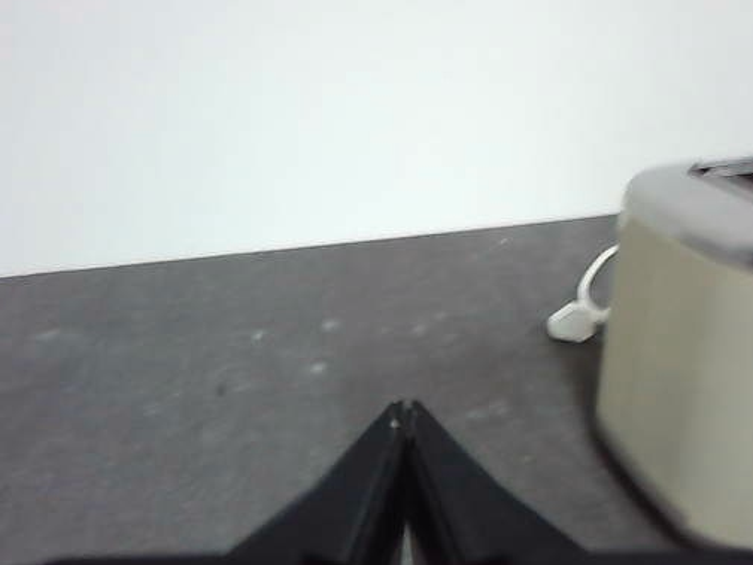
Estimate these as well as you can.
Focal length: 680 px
- side shift to align with the toaster (cm; count left as positive): -15.4
- lens-to-toaster distance (cm): 32.1
